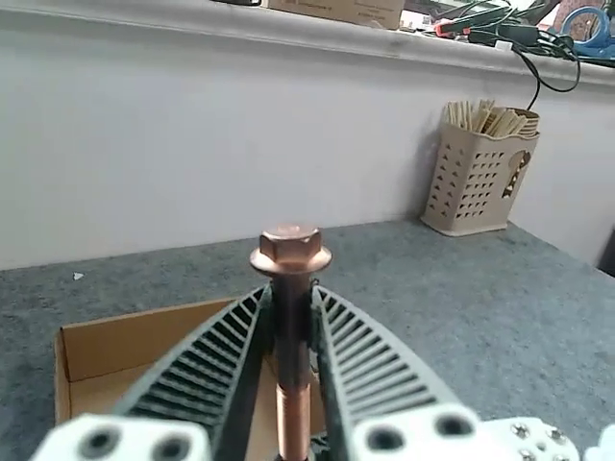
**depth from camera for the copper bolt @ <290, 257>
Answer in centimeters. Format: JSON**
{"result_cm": 11.8}

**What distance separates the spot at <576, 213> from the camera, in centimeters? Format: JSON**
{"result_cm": 94.2}

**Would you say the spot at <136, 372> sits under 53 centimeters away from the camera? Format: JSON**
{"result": true}

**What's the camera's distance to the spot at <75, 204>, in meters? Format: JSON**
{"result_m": 0.450}

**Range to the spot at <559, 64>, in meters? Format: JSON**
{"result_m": 0.693}

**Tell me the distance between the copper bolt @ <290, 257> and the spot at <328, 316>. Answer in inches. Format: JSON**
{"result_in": 0.7}

